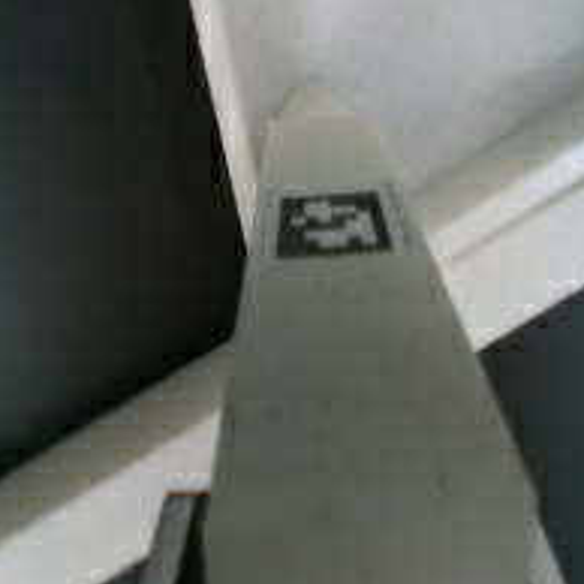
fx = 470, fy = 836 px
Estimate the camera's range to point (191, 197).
It's roughly 6.8 in from the lens.
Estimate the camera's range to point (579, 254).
It's roughly 6.3 in from the lens.
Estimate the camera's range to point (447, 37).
It's roughly 6.5 in from the lens.
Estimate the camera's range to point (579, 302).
It's roughly 7.6 in from the lens.
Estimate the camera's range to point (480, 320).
It's roughly 6.4 in from the lens.
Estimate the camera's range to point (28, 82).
It's roughly 6.3 in from the lens.
